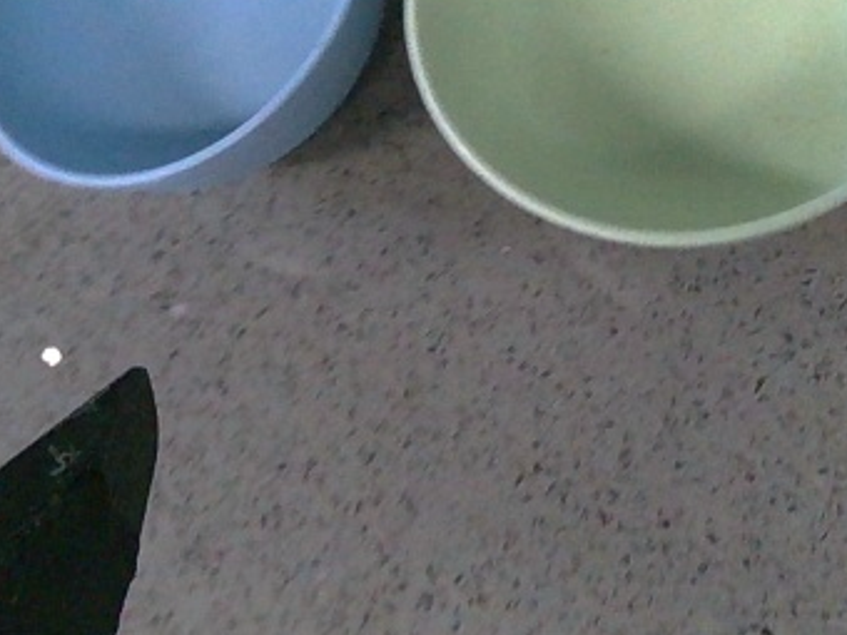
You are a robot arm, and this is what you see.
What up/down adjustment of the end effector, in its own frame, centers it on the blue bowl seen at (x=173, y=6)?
4.6 centimeters down
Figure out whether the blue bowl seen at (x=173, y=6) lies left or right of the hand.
left
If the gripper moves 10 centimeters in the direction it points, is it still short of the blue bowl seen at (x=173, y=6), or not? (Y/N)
Y
